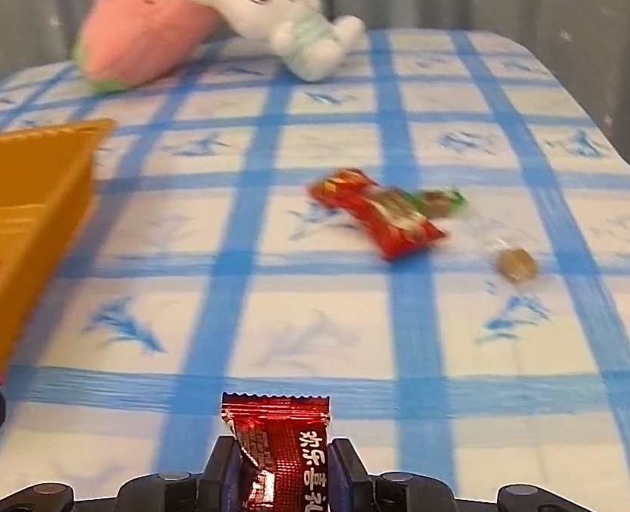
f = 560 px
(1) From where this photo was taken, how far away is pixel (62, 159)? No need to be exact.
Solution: 18 inches
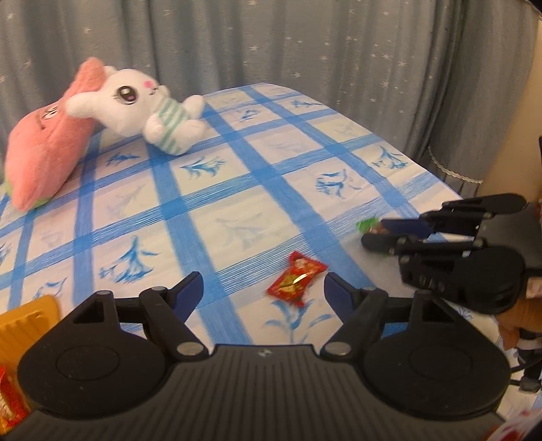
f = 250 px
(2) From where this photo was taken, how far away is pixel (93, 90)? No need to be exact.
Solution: 9 inches
